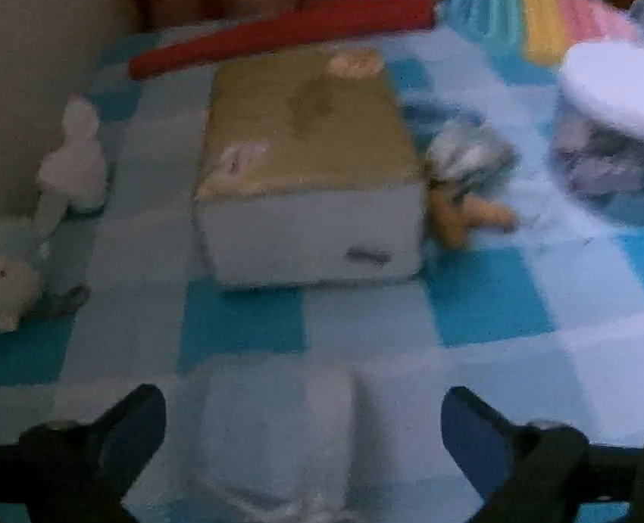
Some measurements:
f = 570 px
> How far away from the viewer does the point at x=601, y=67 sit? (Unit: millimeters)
~270 mm.
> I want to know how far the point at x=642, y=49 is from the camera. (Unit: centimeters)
~29.0 cm.
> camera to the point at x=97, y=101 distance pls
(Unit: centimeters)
~41.6 cm.
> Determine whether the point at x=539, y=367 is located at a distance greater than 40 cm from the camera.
No.
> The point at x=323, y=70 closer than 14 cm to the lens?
No.
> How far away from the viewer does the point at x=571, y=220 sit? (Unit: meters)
~0.287 m.
